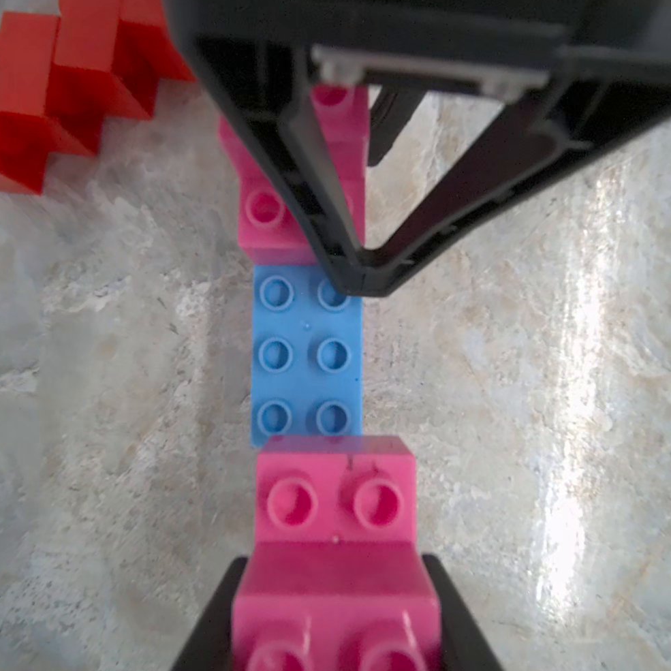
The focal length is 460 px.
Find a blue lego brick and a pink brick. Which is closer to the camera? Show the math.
Blue lego brick: at (306, 384), depth ≈ 12.6 cm
Pink brick: at (338, 608), depth ≈ 7.1 cm
Comparison: 7.1 < 12.6
Answer: pink brick
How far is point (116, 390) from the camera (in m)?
0.169
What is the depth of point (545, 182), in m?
0.074
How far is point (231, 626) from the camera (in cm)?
7.3
